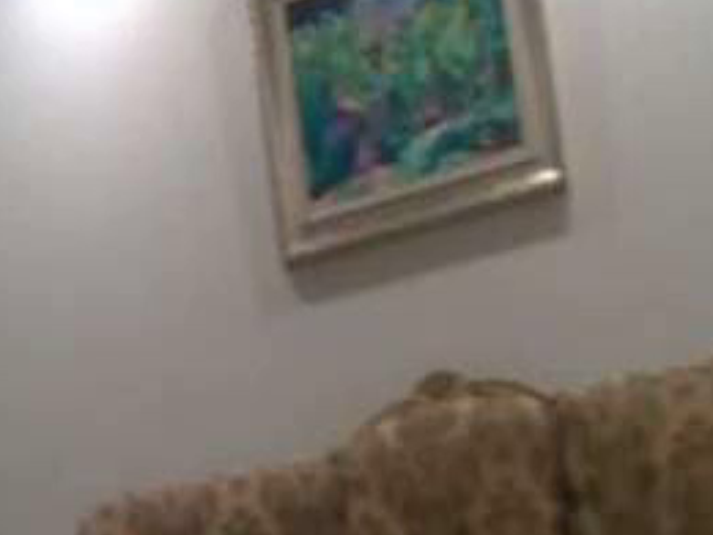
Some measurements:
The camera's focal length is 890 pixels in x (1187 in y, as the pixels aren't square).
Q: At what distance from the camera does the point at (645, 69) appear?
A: 2.604 m.
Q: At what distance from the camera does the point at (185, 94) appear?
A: 2.756 m.
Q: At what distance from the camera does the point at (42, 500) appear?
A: 2.685 m.
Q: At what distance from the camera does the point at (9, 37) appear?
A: 2.850 m.
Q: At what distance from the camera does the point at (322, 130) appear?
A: 2.696 m.
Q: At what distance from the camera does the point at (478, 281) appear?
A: 2.602 m.
